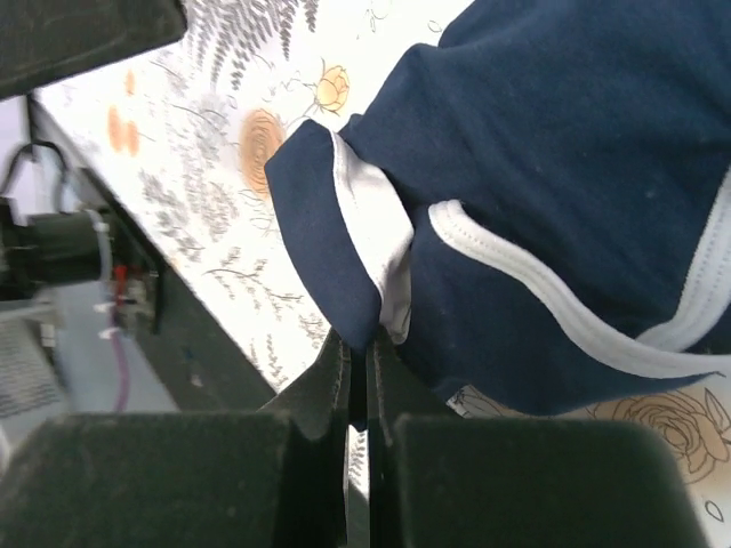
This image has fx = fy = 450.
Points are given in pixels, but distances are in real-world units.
est. distance pixel <208, 177> to pixel <463, 75>:
18 centimetres
pixel <215, 37> depth estimate:
23 centimetres
depth to pixel <217, 254>:
26 centimetres
closest between pixel <208, 177> and pixel <458, 218>:
pixel <458, 218>
pixel <463, 75> depth from viewpoint:
11 centimetres
